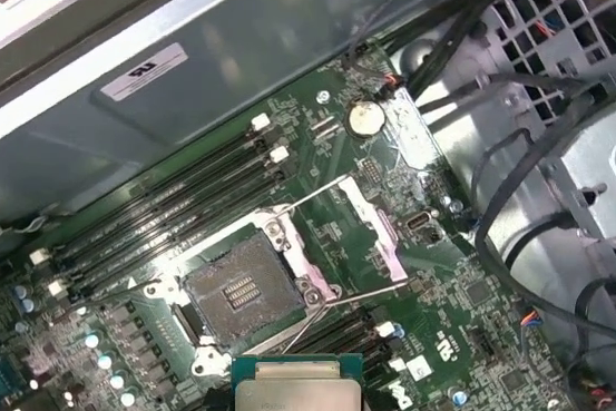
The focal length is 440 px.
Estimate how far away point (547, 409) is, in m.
0.268
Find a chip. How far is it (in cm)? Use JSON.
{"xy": [244, 291], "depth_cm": 26.3}
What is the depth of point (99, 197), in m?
0.266
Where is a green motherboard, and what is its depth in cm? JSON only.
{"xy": [315, 218], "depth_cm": 26.4}
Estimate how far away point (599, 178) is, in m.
0.178
